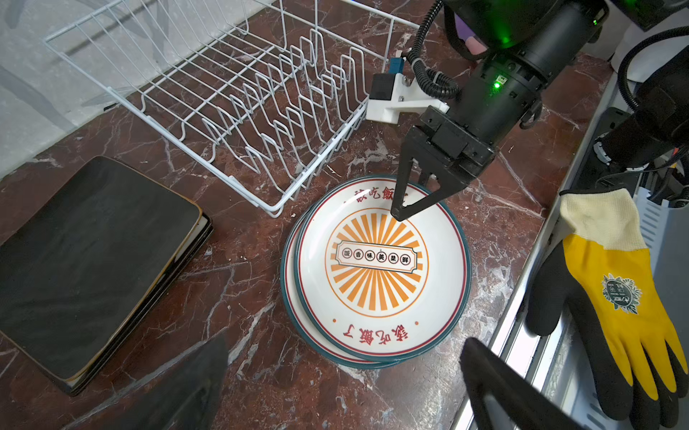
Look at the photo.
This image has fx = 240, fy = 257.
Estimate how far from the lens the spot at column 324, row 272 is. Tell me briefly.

It's roughly 299 mm from the lens.

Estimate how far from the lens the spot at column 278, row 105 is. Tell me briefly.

It's roughly 444 mm from the lens.

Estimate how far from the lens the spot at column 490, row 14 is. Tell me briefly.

It's roughly 153 mm from the lens.

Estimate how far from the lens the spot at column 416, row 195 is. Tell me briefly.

It's roughly 307 mm from the lens.

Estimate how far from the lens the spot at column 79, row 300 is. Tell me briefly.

It's roughly 268 mm from the lens.

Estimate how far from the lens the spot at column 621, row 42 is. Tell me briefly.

It's roughly 454 mm from the lens.

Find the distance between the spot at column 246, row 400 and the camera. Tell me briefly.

Around 264 mm.

